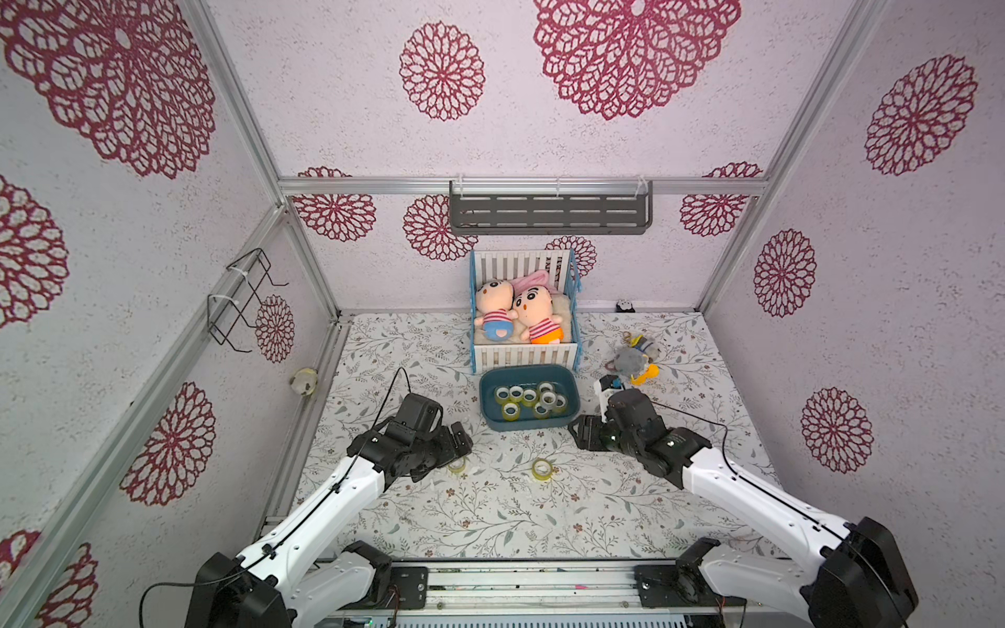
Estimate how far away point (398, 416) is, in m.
0.637
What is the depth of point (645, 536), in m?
0.820
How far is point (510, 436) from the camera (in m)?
0.966
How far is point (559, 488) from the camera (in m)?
0.885
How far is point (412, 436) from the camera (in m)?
0.624
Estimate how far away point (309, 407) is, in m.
1.044
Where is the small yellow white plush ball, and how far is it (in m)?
(305, 380), 1.047 m
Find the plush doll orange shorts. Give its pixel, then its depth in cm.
(534, 309), 104.1 cm
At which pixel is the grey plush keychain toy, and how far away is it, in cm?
(627, 360), 103.6 cm
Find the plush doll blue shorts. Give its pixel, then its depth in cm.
(495, 302), 108.2 cm
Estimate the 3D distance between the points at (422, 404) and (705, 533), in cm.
66.1
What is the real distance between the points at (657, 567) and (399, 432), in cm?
60.9
